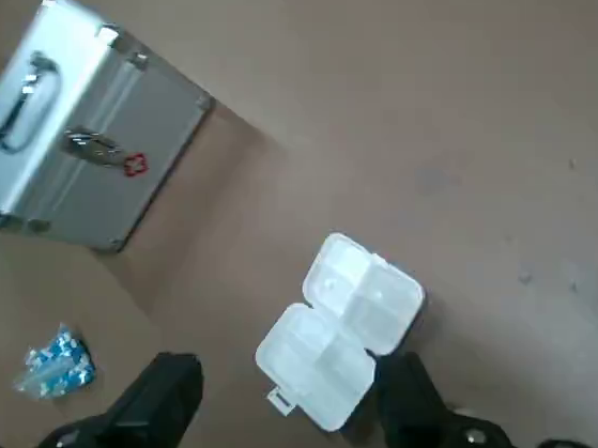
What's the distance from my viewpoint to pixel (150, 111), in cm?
Depth: 48.9 cm.
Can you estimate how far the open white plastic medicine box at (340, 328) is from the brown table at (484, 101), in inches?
They're about 10.0 in apart.
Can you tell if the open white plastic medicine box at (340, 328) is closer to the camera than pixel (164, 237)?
Yep.
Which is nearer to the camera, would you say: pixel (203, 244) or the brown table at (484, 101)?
The brown table at (484, 101) is closer.
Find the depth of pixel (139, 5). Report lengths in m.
It's roughly 0.688 m from the lens.
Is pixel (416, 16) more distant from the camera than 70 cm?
Nope.
